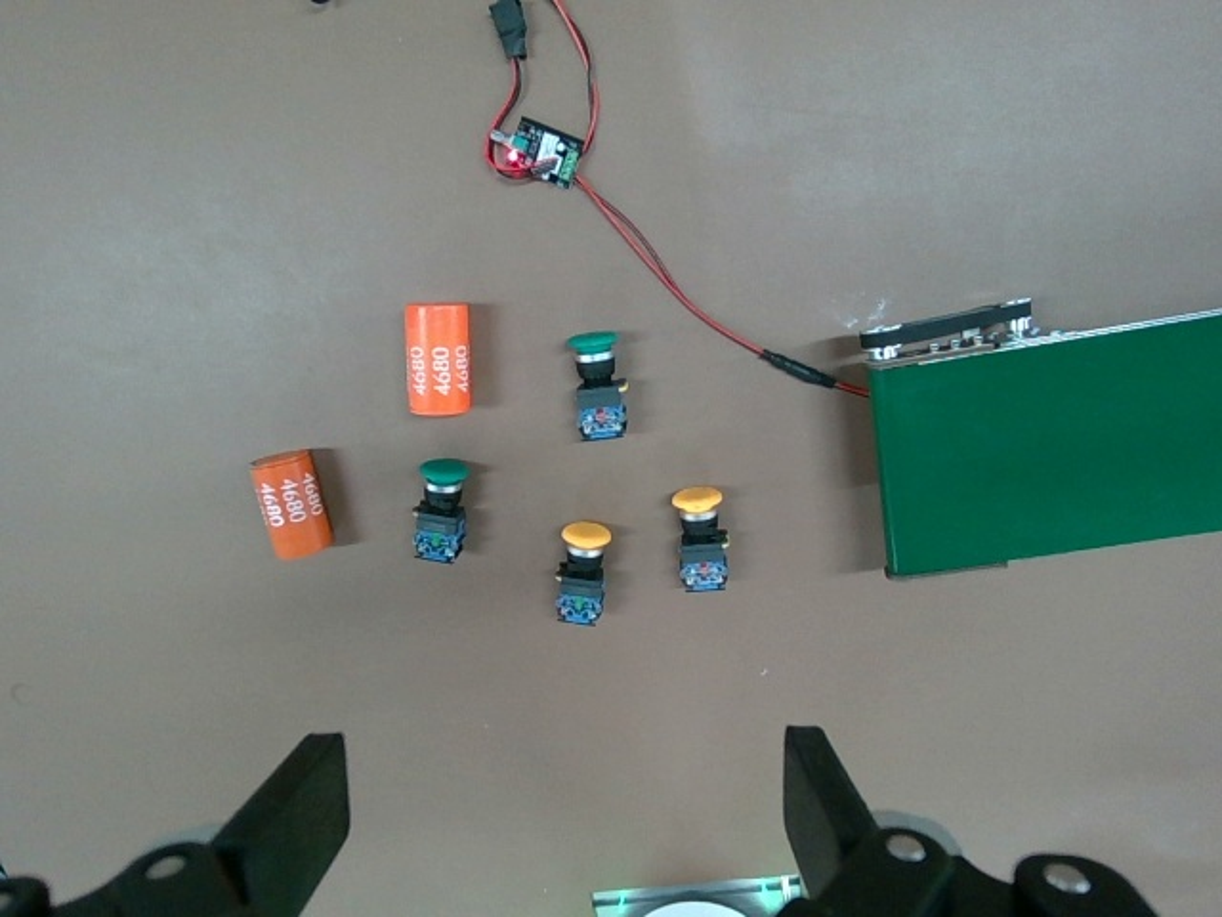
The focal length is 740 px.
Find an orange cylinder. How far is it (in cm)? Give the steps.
Position in the image: (434, 325)
Edge pixels: (436, 305), (440, 416)
Apparent size = √((440 - 436)² + (416 - 305)²) = 111 px
Physical size ≈ 8.1 cm
Depth = focal length × physical size / apparent size = 740 × 8.1 / 111 = 54.0 cm
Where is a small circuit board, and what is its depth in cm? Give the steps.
Position in the image: (541, 144)
Edge pixels: (510, 138), (575, 166)
Apparent size = √((575 - 510)² + (166 - 138)²) = 71 px
Physical size ≈ 5.1 cm
Depth = focal length × physical size / apparent size = 740 × 5.1 / 71 = 53.2 cm
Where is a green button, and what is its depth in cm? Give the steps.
Position in the image: (443, 472)
Edge pixels: (421, 472), (468, 472)
Apparent size = 468 - 421 = 47 px
Physical size ≈ 3.7 cm
Depth = focal length × physical size / apparent size = 740 × 3.7 / 47 = 58.3 cm
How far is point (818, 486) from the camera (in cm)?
58.5
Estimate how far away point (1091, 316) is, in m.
0.538
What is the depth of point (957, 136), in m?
0.515
